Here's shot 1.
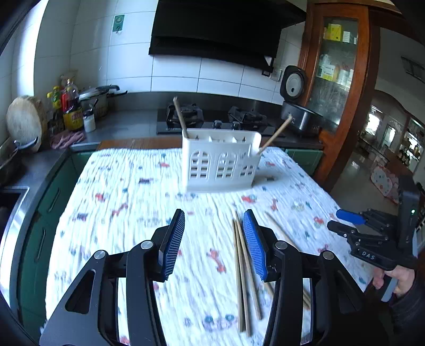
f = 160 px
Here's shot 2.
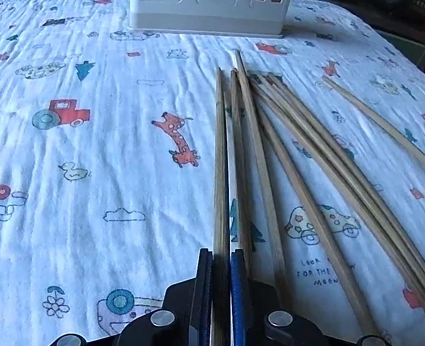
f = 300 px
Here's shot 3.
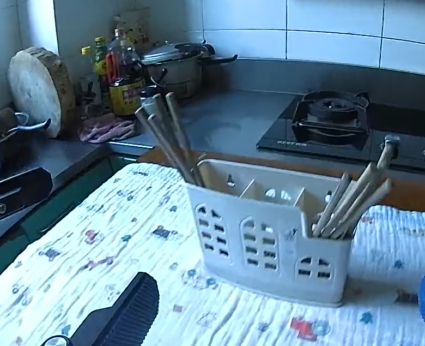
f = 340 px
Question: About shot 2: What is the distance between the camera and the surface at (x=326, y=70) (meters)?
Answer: 0.303 metres

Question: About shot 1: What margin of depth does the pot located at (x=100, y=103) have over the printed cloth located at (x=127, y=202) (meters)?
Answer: 0.397 metres

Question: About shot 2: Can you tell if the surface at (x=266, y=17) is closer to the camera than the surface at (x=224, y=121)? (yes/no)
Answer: no

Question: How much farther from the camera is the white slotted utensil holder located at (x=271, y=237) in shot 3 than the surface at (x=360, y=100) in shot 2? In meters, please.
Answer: 0.073 metres

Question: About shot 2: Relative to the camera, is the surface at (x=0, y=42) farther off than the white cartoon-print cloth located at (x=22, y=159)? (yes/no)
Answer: yes

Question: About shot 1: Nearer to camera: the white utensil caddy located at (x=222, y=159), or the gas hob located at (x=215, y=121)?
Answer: the white utensil caddy

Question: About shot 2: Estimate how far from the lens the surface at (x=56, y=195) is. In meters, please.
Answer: 0.156 metres

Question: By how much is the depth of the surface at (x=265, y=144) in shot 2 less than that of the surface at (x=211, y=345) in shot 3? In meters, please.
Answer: 0.130 metres

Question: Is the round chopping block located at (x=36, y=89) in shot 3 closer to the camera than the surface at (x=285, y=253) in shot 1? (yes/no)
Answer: no

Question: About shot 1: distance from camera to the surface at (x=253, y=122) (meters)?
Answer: 0.983 metres

